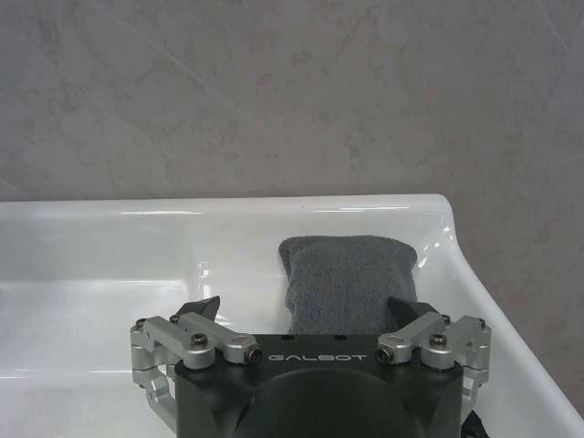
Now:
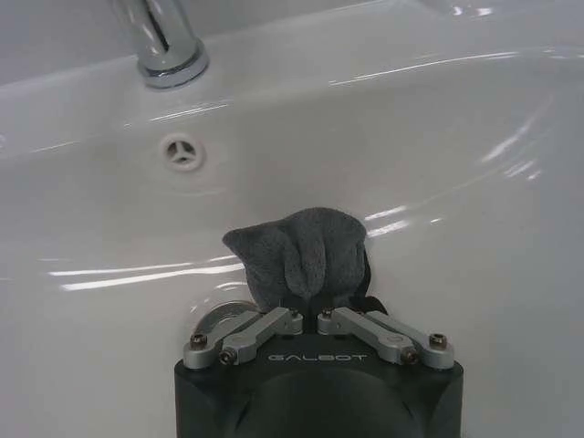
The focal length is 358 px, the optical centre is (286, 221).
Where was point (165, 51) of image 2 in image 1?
out of view
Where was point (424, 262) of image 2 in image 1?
out of view
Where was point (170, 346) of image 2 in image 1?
out of view
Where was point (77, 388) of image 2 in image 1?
out of view
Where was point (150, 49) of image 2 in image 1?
out of view
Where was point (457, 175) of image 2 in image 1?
out of view
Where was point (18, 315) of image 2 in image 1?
out of view
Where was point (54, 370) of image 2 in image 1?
out of view
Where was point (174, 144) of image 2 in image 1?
out of view
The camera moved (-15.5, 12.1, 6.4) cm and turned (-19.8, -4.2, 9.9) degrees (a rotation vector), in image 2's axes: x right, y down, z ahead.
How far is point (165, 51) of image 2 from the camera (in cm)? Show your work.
Match in image 1: out of view, so can't triangulate
Depth ≈ 22.9 cm
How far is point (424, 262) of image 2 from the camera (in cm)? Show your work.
Match in image 1: out of view, so can't triangulate
Depth ≈ 23.6 cm
